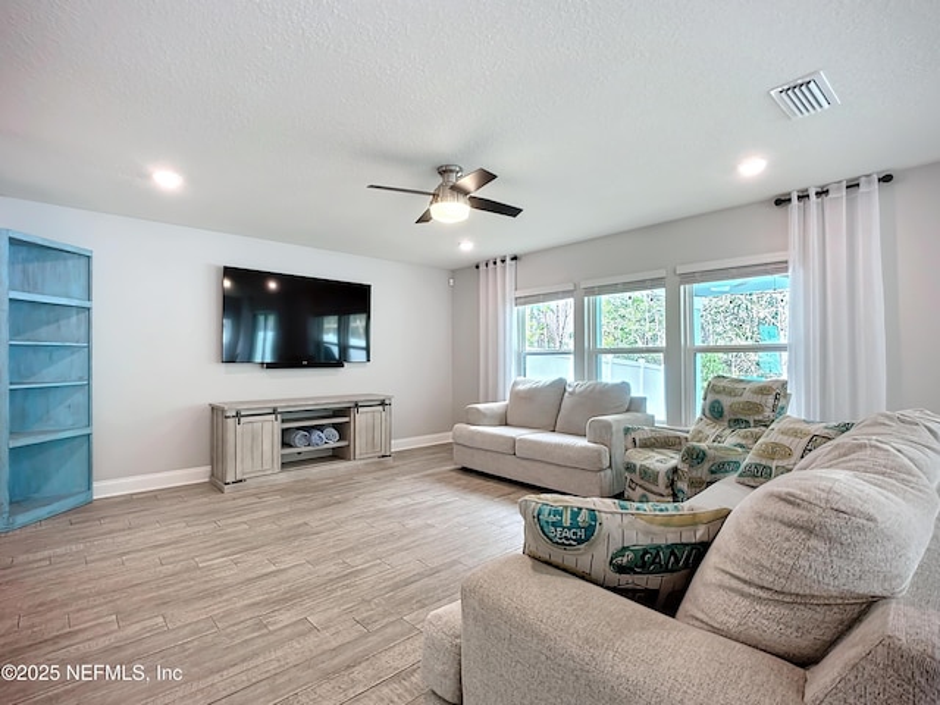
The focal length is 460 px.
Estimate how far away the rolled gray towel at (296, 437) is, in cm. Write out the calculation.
Opposite edges: (282, 437), (310, 438)
True size ~ 29.0 cm
Apparent size = sqrt((310 - 282)**2 + (438 - 437)**2) = 28 px
Distance from the camera = focal length * true size / apparent size = 460 * 29.0 / 28 = 476.4 cm
